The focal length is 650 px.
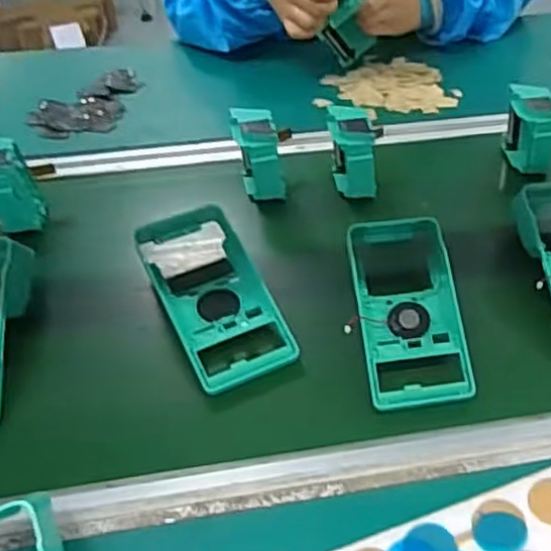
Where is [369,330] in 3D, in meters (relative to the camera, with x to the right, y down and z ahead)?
(0.078, 0.046, 0.523)

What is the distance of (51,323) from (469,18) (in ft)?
2.276

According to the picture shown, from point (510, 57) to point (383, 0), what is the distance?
8.35 inches

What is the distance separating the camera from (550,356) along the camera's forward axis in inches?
19.83

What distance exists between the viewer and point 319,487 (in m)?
0.441

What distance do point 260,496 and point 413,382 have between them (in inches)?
5.60

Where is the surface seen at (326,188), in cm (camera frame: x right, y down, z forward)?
(6.0, -9.0, 72.1)

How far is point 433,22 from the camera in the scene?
0.948 metres

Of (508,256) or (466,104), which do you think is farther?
(466,104)

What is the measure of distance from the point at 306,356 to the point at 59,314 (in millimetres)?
227

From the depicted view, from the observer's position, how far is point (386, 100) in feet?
2.773

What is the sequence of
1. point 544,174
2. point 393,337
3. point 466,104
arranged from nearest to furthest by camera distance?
point 393,337 → point 544,174 → point 466,104

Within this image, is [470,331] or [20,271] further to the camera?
[20,271]

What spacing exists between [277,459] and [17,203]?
393 mm

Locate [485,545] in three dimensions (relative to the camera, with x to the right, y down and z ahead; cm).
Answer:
(13.1, 17.0, 37.3)

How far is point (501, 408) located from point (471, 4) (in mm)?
648

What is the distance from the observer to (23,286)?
25.04 inches

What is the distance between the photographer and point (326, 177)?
74.1cm

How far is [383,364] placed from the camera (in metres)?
0.501

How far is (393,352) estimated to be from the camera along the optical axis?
0.508 meters

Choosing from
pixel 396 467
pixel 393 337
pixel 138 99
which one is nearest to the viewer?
pixel 396 467

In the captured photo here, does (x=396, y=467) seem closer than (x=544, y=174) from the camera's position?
Yes

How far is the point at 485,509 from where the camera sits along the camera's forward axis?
0.393 metres
